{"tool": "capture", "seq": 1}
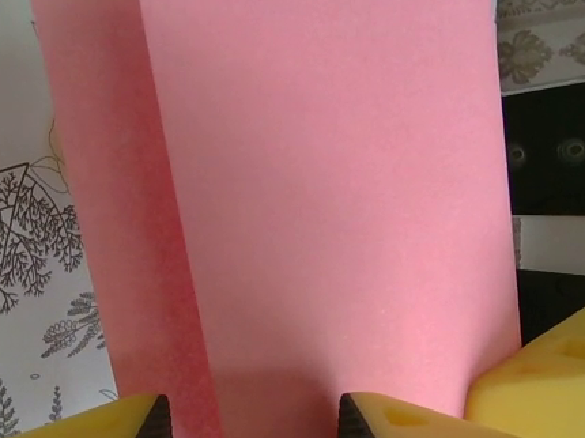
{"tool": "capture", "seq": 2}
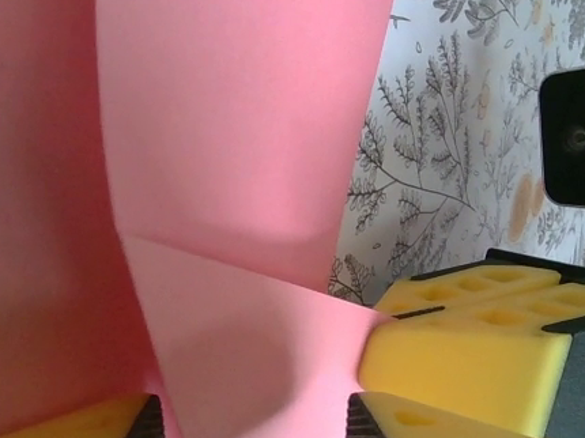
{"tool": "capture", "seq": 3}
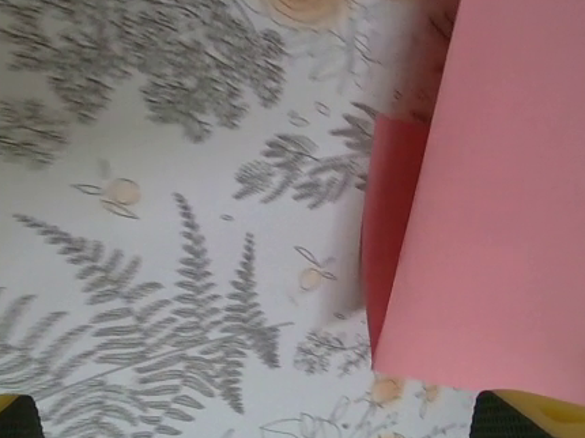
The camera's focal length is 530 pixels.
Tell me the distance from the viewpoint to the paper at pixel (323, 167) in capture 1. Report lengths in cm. 9.2
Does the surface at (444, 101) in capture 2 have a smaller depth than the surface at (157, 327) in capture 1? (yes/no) No
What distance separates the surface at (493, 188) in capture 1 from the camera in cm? 11.3
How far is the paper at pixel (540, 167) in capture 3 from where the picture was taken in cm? 18.0
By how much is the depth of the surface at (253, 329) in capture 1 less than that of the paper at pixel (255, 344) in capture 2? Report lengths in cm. 2.2
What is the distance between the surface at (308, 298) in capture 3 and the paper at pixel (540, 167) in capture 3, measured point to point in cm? 8.8
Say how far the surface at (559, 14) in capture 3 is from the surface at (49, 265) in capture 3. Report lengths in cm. 17.1
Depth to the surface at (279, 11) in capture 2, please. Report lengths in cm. 10.9
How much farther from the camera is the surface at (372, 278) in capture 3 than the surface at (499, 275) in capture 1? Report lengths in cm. 8.4
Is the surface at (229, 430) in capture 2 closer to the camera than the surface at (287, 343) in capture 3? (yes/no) Yes
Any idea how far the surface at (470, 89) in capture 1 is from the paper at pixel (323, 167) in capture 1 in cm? 3.8
